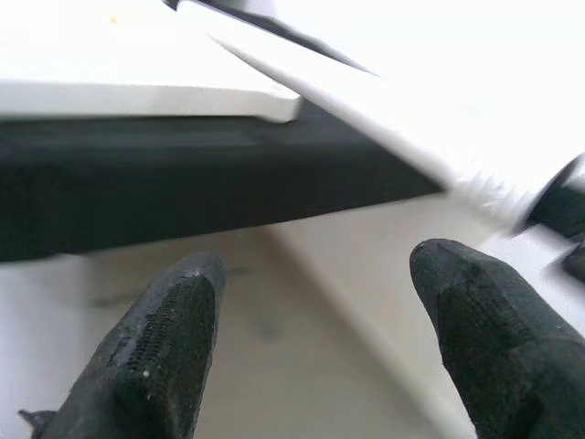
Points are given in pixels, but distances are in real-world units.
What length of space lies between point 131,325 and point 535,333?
0.068 metres

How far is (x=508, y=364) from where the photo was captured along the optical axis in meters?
0.062

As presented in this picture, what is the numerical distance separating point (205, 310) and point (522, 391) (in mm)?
62

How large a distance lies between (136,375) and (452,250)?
0.227ft

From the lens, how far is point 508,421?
6.1 centimetres

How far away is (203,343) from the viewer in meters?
0.082

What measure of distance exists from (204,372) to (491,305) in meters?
0.061

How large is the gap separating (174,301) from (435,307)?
0.057 metres

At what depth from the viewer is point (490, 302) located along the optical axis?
0.068m

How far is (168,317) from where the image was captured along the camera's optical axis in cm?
6.8

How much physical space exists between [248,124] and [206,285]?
0.269 meters

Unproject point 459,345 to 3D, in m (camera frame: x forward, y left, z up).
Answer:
(0.075, -0.033, -0.026)

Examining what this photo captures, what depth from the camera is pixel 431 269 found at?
89 mm

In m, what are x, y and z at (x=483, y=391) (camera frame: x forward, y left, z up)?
(0.068, -0.034, -0.031)

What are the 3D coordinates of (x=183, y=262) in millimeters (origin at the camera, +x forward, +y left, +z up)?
(86, 26, -10)

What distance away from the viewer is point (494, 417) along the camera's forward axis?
6.4 cm

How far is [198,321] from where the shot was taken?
7.9 cm

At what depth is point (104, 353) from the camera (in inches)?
2.40
